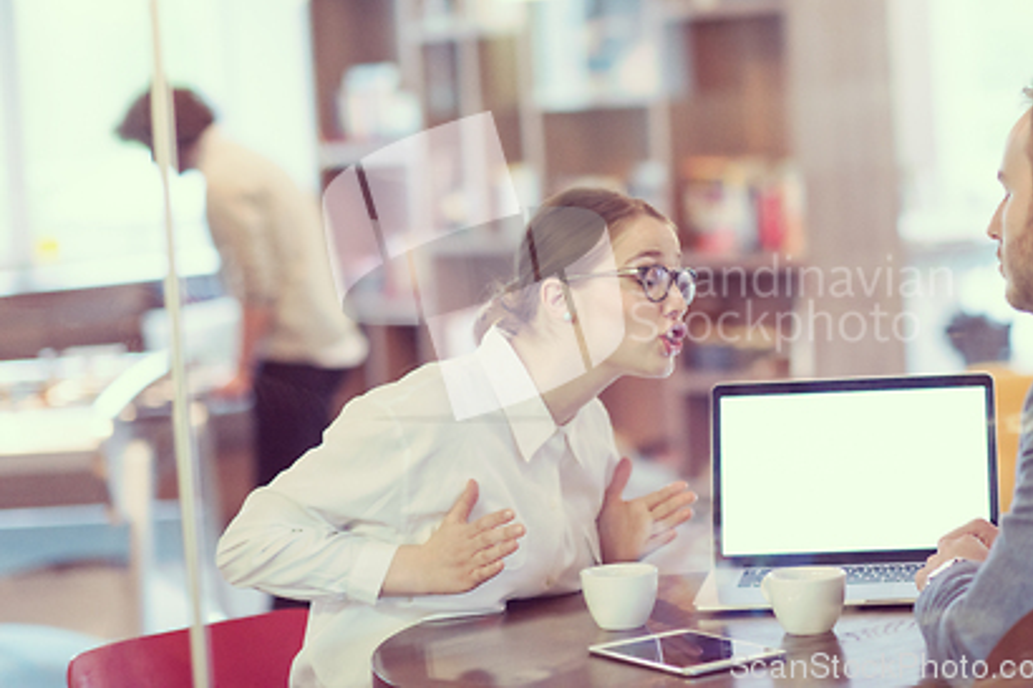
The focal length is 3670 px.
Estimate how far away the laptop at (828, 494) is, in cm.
430.7
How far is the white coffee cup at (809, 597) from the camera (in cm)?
412.0
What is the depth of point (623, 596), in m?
4.18
